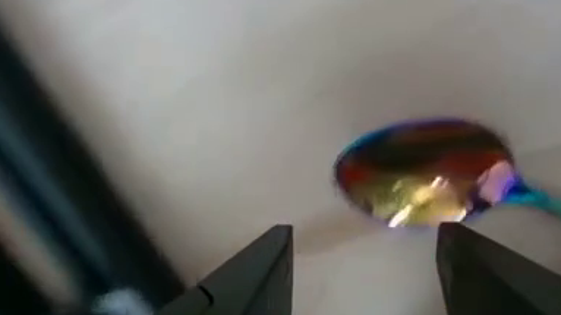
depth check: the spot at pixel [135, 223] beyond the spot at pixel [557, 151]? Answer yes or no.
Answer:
yes
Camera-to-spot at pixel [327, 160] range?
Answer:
5.1 inches
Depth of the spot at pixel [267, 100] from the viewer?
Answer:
4.9 inches
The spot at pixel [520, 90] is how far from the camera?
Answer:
4.4 inches
